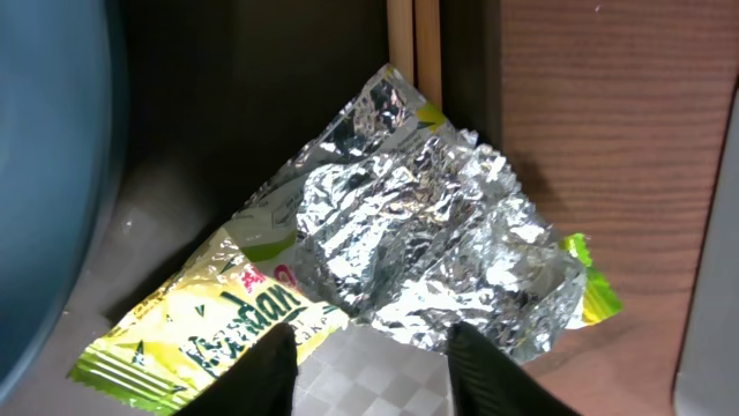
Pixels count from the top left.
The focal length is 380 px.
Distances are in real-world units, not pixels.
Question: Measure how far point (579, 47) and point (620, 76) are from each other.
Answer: approx. 21mm

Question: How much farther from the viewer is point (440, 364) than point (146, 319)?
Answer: approx. 42mm

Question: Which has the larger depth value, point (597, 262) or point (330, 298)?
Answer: point (597, 262)

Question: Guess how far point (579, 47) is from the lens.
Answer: approx. 133mm

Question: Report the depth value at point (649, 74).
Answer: approx. 140mm

